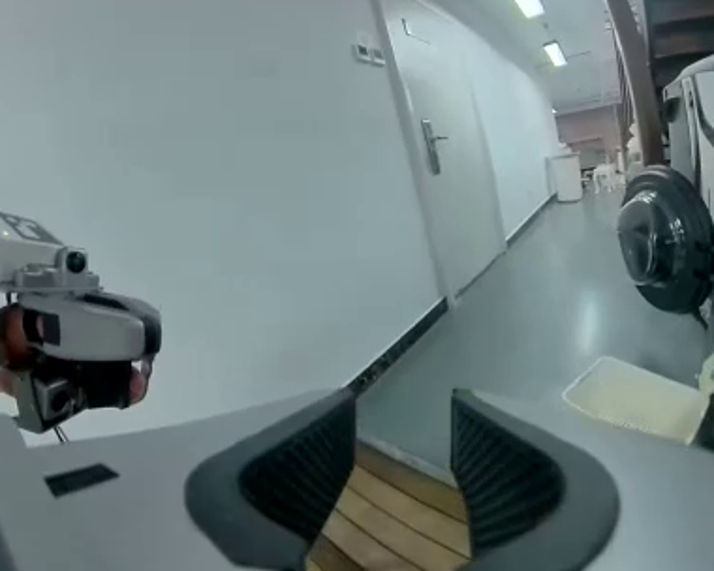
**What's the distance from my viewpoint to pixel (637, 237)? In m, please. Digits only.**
0.601

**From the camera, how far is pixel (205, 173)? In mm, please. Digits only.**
769

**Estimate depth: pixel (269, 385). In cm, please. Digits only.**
94.2

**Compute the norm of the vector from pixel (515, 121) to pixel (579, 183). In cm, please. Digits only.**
165.3

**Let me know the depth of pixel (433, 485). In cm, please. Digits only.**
78.1

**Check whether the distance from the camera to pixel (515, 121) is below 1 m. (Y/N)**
N

